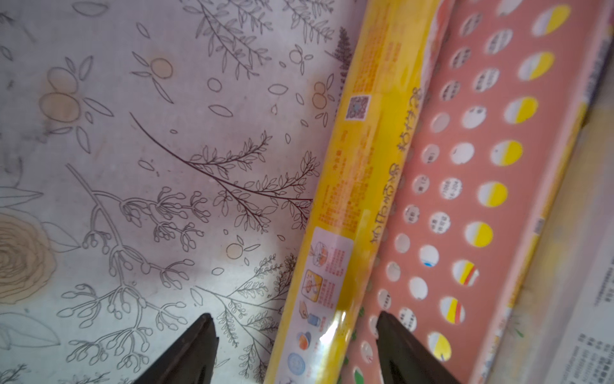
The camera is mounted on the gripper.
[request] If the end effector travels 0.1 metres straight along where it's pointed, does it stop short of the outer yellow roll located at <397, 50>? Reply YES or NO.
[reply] NO.
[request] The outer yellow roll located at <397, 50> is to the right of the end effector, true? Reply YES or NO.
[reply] YES.
